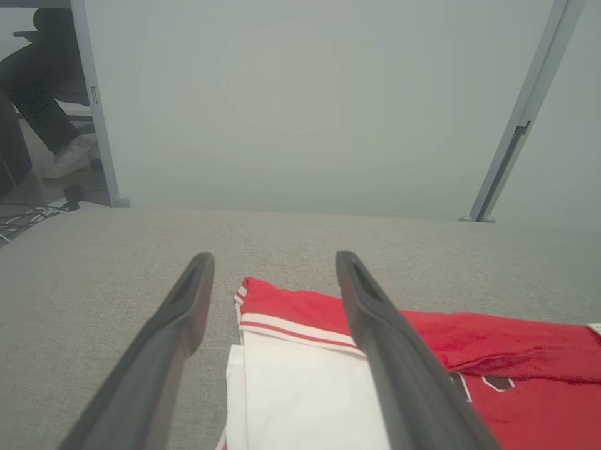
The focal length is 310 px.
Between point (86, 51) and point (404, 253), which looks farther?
point (86, 51)

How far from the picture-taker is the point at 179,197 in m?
0.82

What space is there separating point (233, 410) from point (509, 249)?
1.477 ft

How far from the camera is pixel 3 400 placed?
20.1cm

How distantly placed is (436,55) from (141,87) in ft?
2.17

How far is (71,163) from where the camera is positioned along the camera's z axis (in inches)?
63.17

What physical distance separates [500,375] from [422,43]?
67.6 centimetres

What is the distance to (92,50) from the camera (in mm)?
641

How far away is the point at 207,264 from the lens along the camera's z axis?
0.09m

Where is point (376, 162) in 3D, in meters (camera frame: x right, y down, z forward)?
(0.194, -0.161, 0.806)

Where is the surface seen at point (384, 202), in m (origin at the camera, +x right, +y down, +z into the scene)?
(0.232, -0.061, 0.868)

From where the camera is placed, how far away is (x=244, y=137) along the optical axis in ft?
2.46

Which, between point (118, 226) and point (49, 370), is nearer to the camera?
point (49, 370)

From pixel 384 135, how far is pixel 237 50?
0.39 metres

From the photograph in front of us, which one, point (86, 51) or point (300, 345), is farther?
point (86, 51)

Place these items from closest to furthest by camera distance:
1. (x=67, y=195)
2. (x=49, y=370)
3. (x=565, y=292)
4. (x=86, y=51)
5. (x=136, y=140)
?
(x=49, y=370) < (x=565, y=292) < (x=86, y=51) < (x=136, y=140) < (x=67, y=195)

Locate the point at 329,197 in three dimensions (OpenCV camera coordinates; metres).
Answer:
(0.079, -0.074, 0.847)

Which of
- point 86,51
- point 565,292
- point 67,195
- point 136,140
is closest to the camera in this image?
point 565,292

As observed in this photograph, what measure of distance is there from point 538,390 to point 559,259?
0.951ft

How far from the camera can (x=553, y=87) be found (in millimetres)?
752

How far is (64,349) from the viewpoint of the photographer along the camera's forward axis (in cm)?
24.2

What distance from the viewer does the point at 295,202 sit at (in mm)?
846

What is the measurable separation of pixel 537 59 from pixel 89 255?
97.1 centimetres
